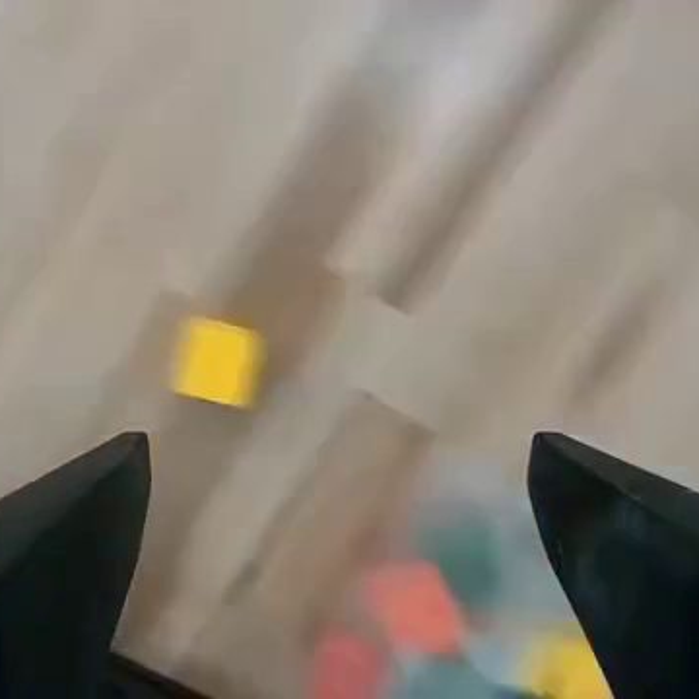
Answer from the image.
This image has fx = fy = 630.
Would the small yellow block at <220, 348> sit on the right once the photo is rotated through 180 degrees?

Yes.

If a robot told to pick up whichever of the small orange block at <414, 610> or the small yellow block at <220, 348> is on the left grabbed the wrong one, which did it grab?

The small orange block.

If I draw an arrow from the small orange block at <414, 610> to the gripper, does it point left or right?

Left.

